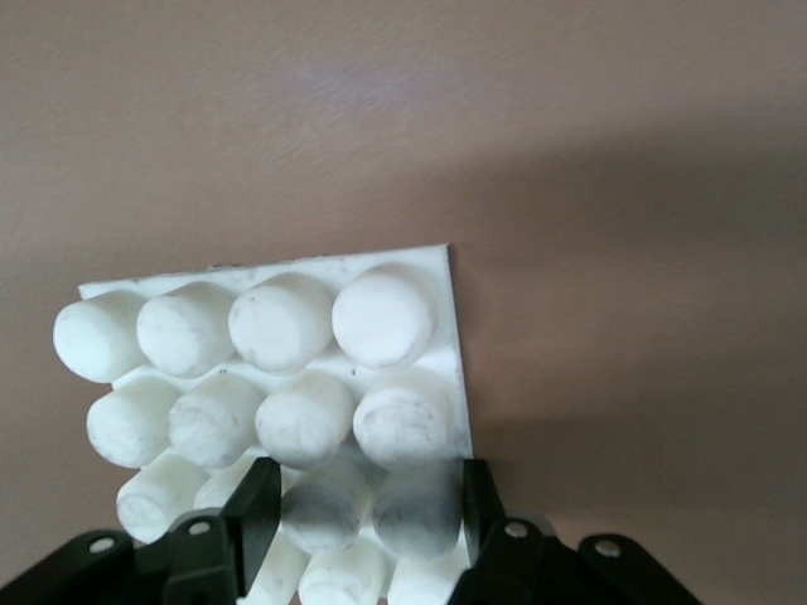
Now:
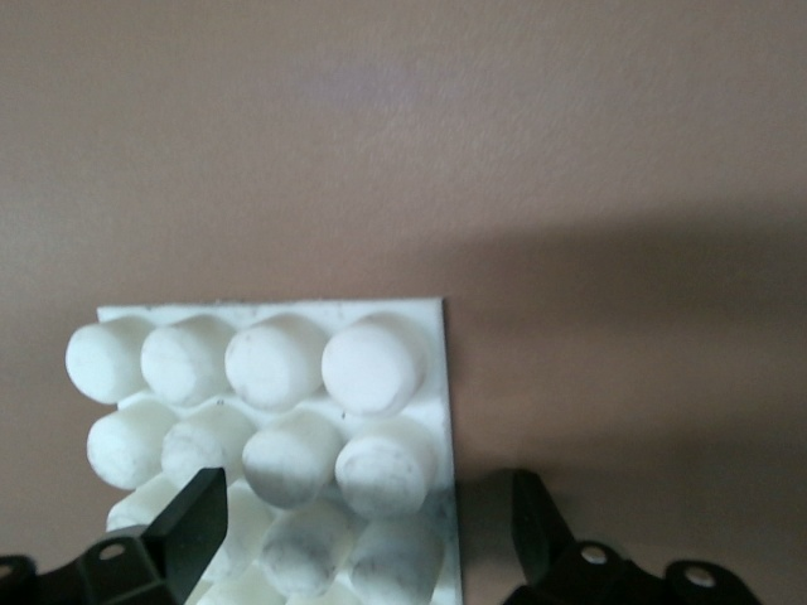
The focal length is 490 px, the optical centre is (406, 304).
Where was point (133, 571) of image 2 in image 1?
on the gripper
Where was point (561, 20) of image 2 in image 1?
[22, 282]
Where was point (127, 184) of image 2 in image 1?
out of view
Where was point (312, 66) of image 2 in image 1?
out of view
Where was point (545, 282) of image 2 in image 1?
[62, 437]
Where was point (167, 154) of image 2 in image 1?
out of view
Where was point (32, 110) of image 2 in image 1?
out of view
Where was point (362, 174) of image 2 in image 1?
out of view
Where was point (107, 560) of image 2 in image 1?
on the gripper
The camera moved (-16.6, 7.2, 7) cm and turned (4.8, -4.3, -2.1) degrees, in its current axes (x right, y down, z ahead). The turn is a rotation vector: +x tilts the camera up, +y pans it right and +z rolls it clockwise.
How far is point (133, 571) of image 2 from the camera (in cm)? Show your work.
In image 1: it moves with the camera, so can't triangulate
Depth ≈ 9.9 cm
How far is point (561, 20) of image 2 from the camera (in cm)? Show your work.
In image 1: (22, 282)
Lens distortion: small
Without the rotation = (22, 282) rotated by (-4.8, 4.3, 2.1) degrees = (79, 311)
Disparity in x = 79 - 561 = -482 px
Pixels from centre = 79 - 406 = -327 px
Depth = (focal length * move right - pixels from centre * move ahead) / disparity = (490 * (-16.6) - (-327) * 7) / (-482) = (-8134 - (-2289)) / (-482) = -5845 / (-482) = 12.1 cm
